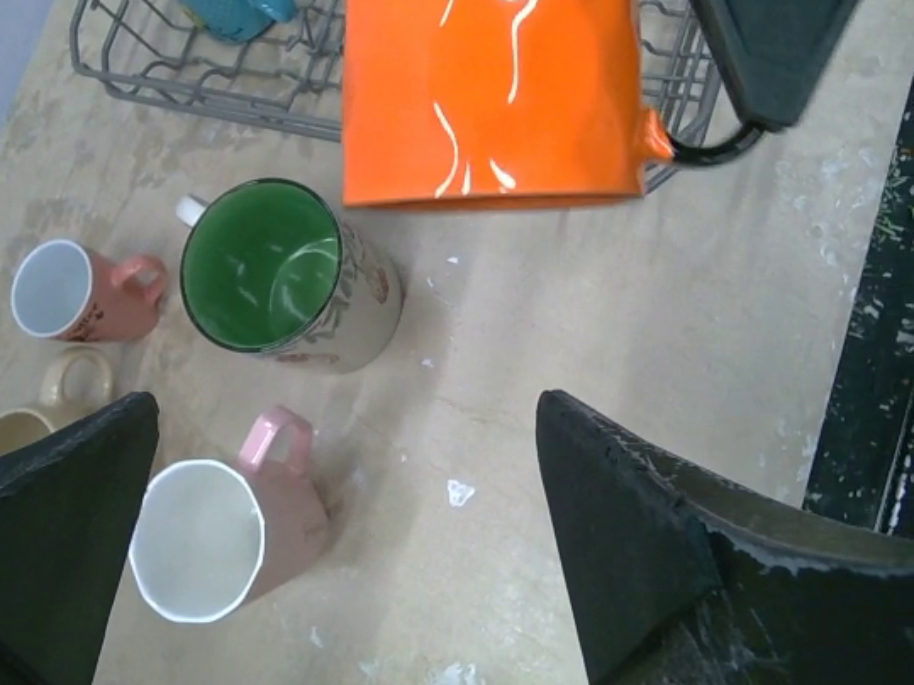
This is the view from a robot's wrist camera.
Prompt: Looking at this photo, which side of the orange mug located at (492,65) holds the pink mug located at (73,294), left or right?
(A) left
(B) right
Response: A

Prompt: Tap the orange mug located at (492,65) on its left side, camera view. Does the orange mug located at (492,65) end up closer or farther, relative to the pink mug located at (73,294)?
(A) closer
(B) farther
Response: B

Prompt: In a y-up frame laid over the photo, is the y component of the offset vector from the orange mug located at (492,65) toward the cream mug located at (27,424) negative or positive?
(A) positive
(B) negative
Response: B

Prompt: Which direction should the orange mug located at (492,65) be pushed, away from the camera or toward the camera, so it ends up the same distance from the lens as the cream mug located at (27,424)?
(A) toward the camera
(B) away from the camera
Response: B

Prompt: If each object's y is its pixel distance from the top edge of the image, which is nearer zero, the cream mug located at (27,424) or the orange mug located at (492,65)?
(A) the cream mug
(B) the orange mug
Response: B

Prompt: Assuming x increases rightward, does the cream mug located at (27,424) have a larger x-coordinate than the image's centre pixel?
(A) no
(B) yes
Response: A

